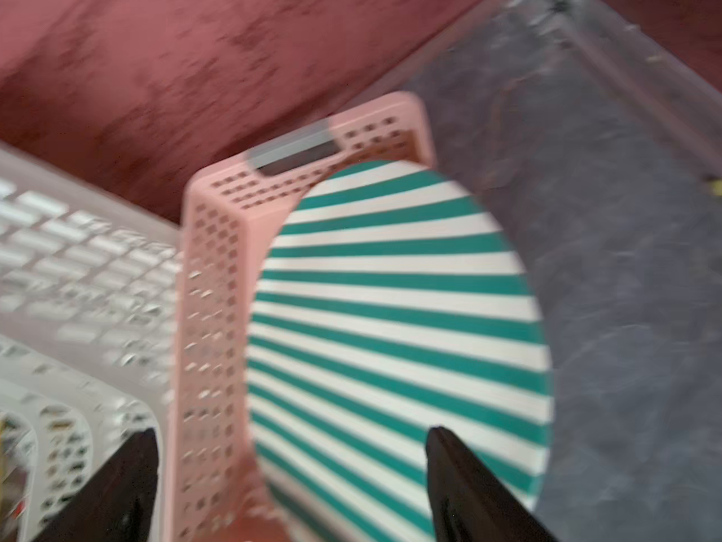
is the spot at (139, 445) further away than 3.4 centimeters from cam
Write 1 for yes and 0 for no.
1

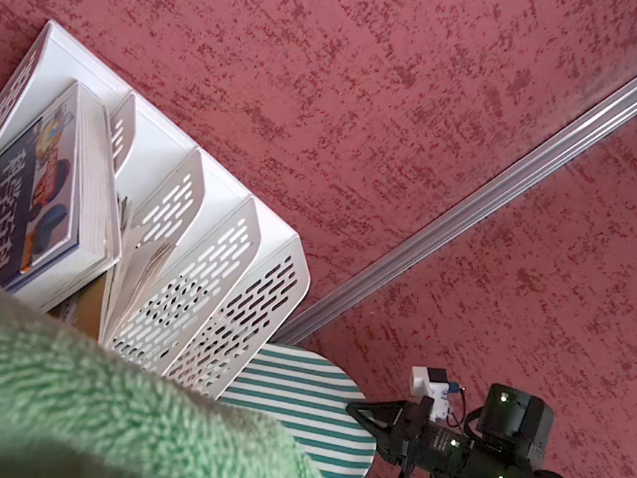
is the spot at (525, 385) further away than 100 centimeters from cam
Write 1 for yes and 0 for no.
0

